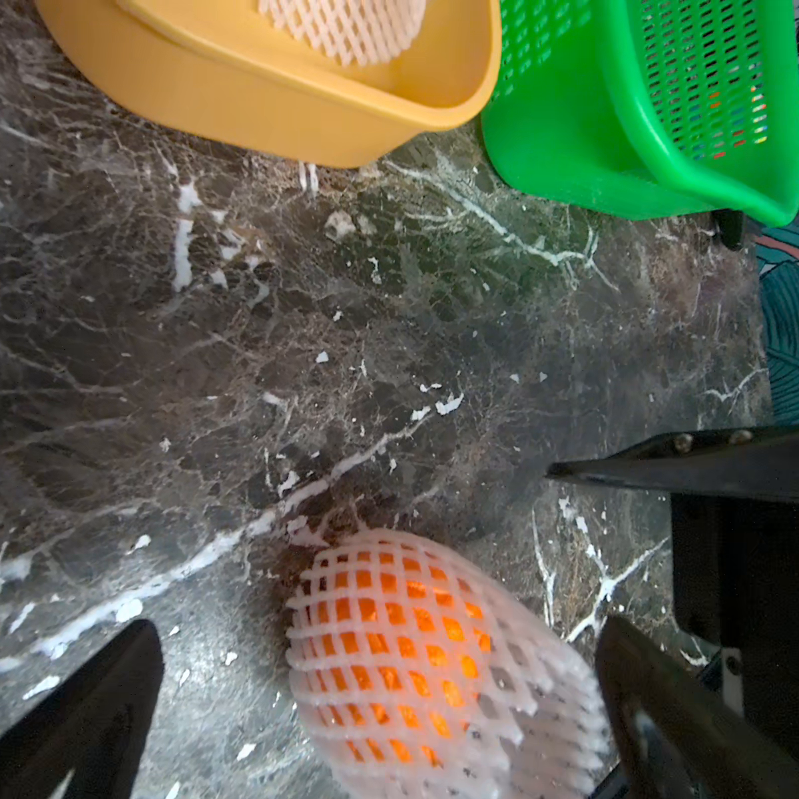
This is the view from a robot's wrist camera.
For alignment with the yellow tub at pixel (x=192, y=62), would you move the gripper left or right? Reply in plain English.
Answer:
Relative to my fingers, the yellow tub at pixel (x=192, y=62) is on my left.
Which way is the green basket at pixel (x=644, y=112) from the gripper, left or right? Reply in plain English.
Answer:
To center on the green basket at pixel (x=644, y=112), the arm must translate right.
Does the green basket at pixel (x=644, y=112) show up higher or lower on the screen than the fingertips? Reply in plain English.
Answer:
In the 2D image, the green basket at pixel (x=644, y=112) appears higher than the fingertips.
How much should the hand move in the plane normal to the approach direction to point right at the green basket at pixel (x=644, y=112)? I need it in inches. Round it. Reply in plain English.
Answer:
In the end effector's frame, pointing the fingers straight at the green basket at pixel (x=644, y=112) calls for a shift of 4 in to the right and 4 in up.
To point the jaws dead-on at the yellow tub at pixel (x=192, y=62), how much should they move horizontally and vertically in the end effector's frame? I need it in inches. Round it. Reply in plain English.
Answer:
The in-plane displacement from the gripper axis to the yellow tub at pixel (x=192, y=62) amounts to 2 in to the left and 4 in up.
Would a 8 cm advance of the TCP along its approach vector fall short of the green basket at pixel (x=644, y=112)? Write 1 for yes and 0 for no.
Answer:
1
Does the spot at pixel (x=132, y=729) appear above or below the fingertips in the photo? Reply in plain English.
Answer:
The spot at pixel (x=132, y=729) appears below the fingertips in the photo.
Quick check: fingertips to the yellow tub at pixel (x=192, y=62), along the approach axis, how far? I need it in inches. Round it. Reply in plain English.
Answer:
Along the gripper's pointing direction, the yellow tub at pixel (x=192, y=62) lies ahead of the fingertips by 3 in.
